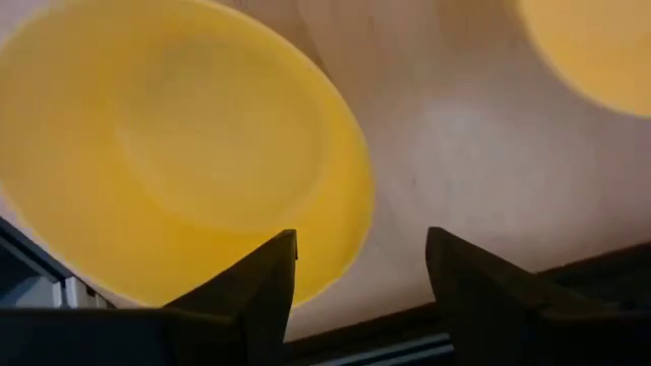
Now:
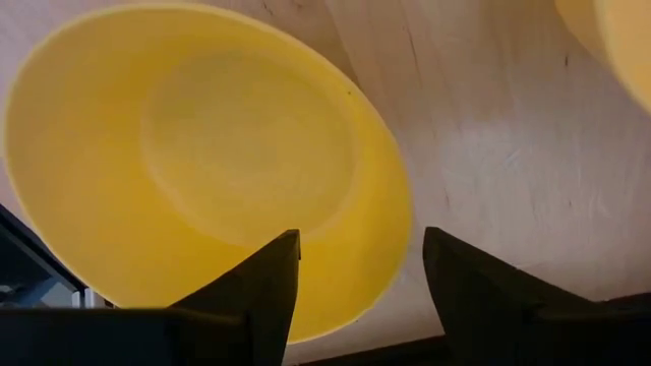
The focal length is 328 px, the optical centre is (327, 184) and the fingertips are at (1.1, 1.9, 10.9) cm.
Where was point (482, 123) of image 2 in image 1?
[436, 104]
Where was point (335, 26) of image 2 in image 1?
[300, 14]
